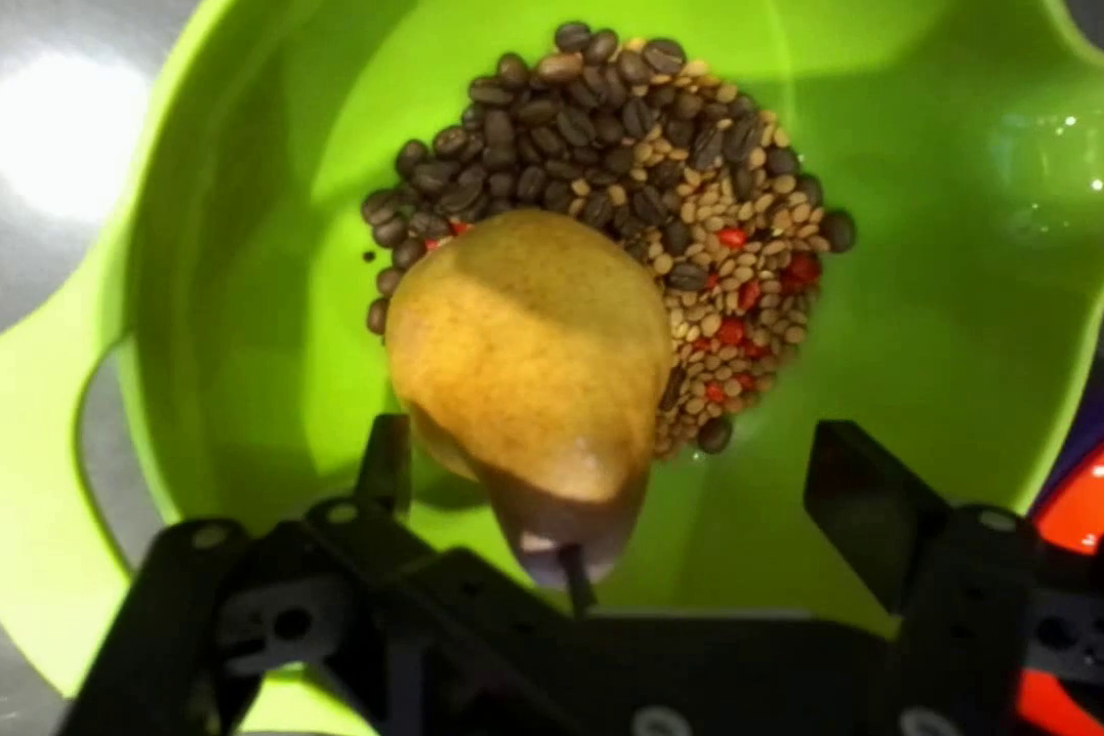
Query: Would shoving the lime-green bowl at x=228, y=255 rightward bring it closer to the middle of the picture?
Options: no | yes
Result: yes
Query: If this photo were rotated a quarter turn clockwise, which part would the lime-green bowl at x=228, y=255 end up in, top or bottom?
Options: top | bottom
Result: top
